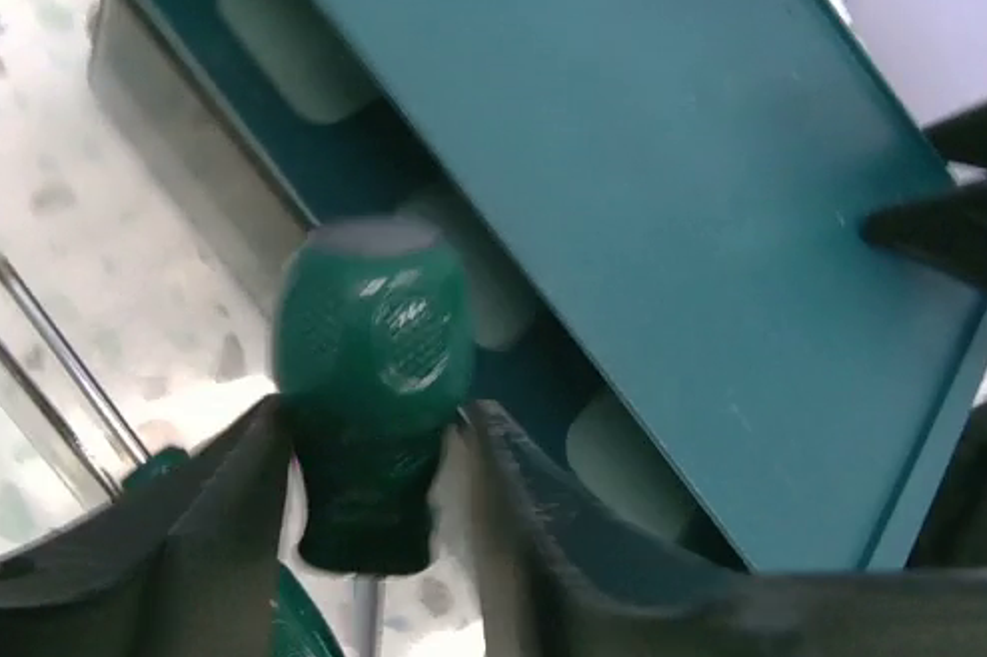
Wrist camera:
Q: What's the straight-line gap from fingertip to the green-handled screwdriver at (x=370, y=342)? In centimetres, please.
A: 2.8 cm in a straight line.
